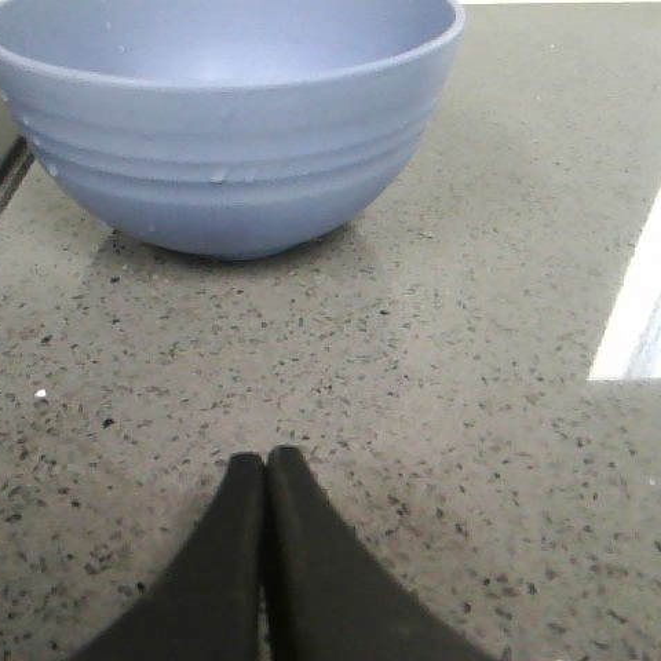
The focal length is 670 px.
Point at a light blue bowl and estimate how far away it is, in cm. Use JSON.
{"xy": [226, 153], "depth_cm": 16.1}
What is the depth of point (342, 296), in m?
0.22
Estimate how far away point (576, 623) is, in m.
0.13
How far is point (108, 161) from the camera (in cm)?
17.4
